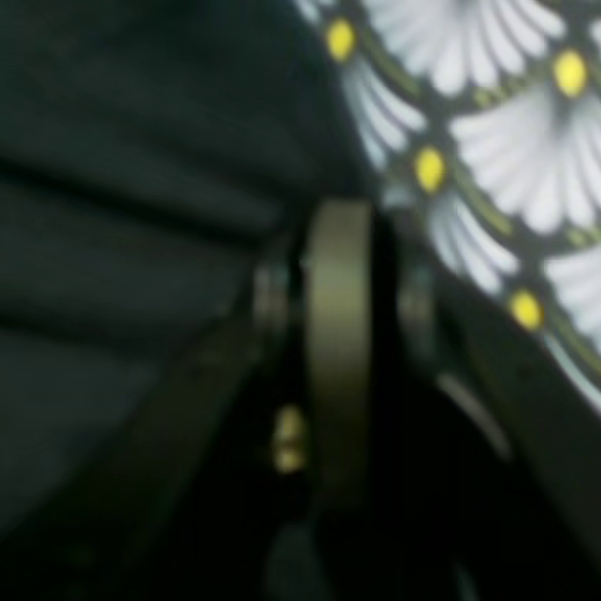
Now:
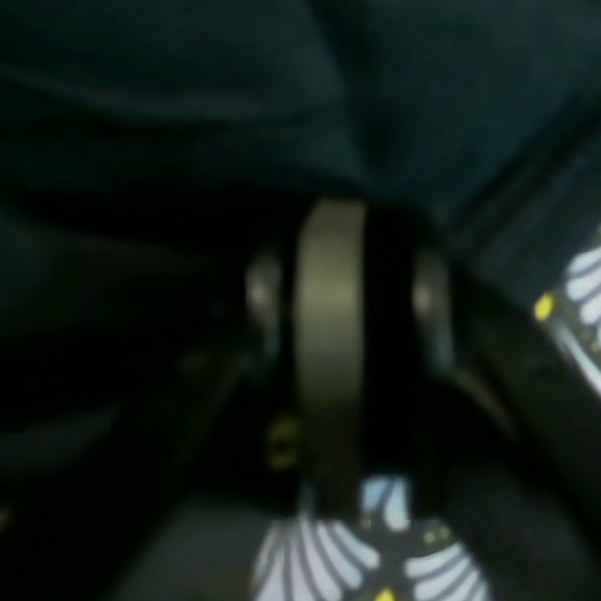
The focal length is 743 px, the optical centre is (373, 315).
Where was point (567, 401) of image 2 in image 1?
on the gripper
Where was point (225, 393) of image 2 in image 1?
on the gripper
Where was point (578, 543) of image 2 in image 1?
on the gripper
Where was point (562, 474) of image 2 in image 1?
on the gripper
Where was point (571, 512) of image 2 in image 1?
on the gripper
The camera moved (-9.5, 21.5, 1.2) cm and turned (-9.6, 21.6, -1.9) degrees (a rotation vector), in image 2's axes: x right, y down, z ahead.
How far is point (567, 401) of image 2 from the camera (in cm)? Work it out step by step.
Same point in image 1: it moves with the camera, so can't triangulate
Depth ≈ 7.5 cm
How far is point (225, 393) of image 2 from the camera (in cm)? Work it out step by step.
Same point in image 1: it moves with the camera, so can't triangulate
Depth ≈ 7.9 cm
